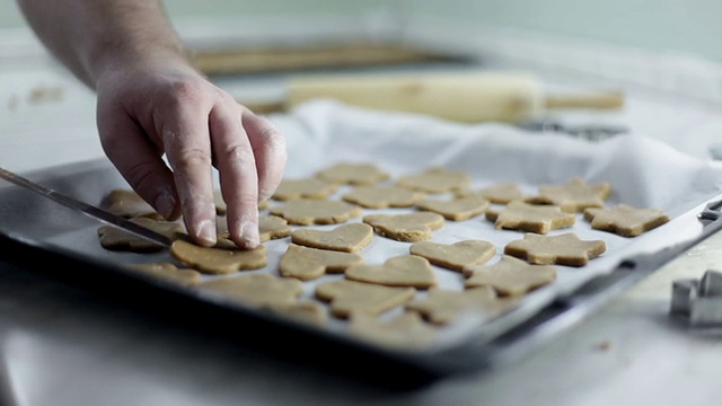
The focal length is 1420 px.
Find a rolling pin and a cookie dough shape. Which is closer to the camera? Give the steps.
Rolling pin: pixel (438, 95), depth ≈ 134.2 cm
Cookie dough shape: pixel (555, 249), depth ≈ 90.7 cm
Compare the depths: 90.7 < 134.2
Closer to the camera: cookie dough shape
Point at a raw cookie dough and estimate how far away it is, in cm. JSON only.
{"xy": [459, 305], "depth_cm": 79.0}
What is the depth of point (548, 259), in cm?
89.5
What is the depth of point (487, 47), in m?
1.76
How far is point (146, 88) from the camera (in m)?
0.92
